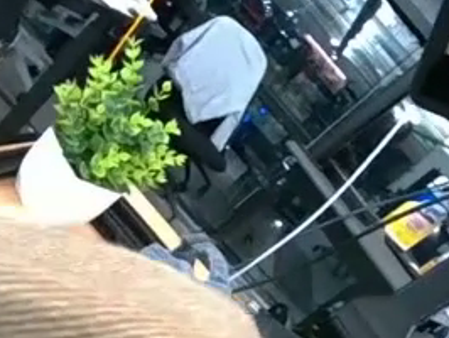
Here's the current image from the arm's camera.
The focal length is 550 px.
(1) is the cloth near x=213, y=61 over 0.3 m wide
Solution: yes
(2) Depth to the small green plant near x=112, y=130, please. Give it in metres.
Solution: 0.47 m
